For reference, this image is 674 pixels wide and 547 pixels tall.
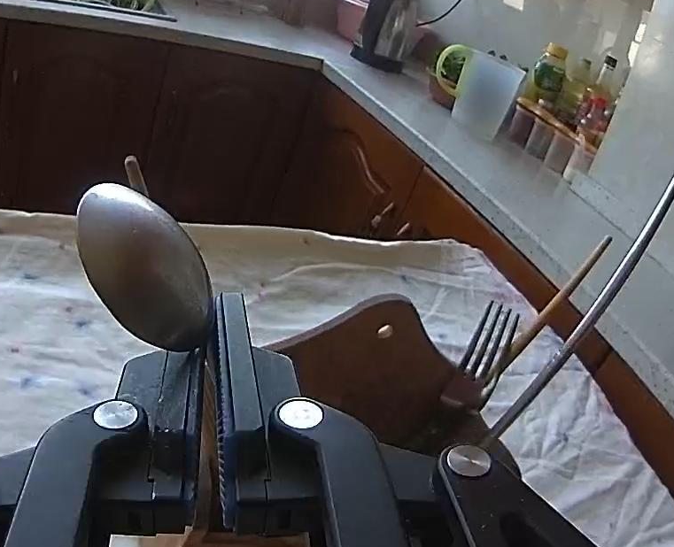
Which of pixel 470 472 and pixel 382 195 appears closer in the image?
pixel 470 472

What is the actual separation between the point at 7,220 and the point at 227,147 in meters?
0.89

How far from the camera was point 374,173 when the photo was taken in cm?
104.6

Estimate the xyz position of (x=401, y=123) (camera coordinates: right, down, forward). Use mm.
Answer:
(123, -265, 966)

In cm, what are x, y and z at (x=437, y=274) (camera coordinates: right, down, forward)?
(11.8, 0.4, 63.1)

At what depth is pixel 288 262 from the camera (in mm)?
530

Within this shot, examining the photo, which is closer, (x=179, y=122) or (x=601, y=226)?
(x=601, y=226)

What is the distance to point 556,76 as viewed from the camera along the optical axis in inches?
47.67

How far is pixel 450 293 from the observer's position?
0.61m

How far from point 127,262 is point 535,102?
4.157 ft

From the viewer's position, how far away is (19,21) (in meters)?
0.86

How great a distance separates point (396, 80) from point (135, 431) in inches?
51.17

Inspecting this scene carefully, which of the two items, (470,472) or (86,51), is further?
(86,51)

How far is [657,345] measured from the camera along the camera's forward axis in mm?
590

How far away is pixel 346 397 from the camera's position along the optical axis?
0.775 feet

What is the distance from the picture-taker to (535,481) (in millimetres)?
424

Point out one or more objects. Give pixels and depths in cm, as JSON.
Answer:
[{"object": "metal spoon", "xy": [144, 272], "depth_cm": 9.5}, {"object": "grey counter", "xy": [406, 112], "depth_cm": 103.7}, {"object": "chopstick", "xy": [555, 304], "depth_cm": 25.6}, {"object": "fork", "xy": [485, 355], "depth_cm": 26.8}]

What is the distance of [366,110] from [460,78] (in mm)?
209
